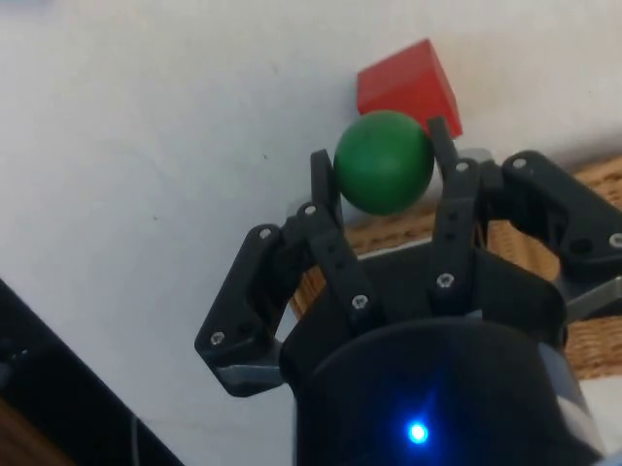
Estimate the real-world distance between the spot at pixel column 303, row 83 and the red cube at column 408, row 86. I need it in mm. About 85 mm.
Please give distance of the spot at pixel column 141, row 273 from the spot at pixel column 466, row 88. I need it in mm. About 315 mm.
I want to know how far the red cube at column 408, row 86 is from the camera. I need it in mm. About 341 mm.
